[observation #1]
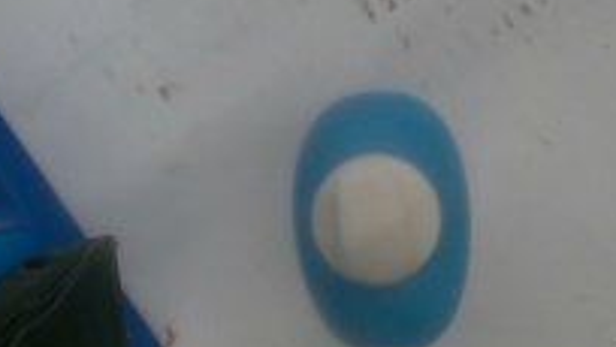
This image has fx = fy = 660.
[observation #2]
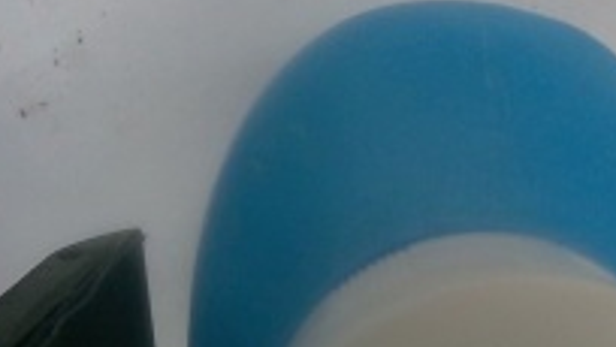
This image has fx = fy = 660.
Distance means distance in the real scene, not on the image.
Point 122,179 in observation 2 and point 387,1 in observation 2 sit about 0.11 m from each other.
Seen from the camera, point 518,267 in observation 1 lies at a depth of 0.34 m.
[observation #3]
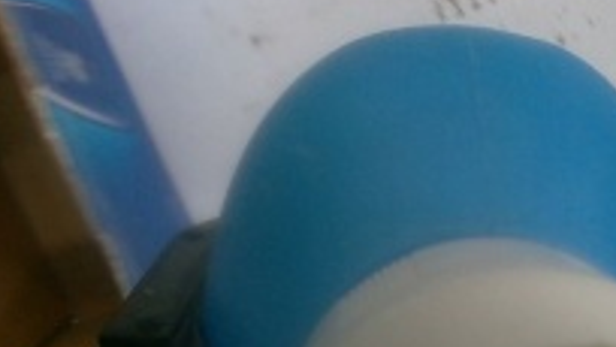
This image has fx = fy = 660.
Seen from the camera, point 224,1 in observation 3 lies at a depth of 0.42 m.
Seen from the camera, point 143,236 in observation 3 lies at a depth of 0.31 m.
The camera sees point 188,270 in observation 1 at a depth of 0.37 m.
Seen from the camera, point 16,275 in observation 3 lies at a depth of 0.38 m.
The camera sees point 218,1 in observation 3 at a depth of 0.42 m.
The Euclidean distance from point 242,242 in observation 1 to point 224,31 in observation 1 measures 0.11 m.
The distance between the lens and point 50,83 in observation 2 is 0.22 m.
